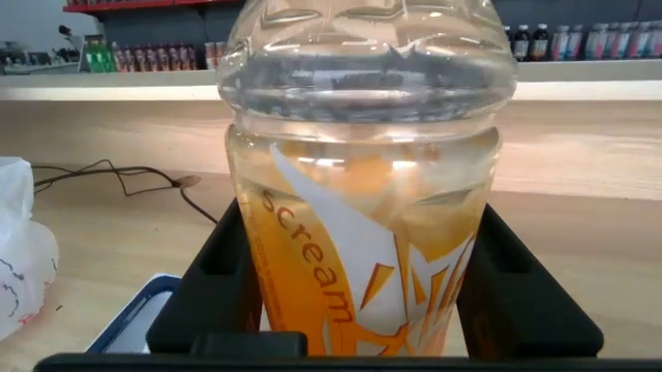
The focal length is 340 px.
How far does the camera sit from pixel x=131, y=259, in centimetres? 39.2
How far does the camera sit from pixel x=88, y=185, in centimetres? 58.1
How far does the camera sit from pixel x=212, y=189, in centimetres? 53.7
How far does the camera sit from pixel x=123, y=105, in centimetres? 57.6
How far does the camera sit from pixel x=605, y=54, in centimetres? 136.8
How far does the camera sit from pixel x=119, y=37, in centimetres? 204.5
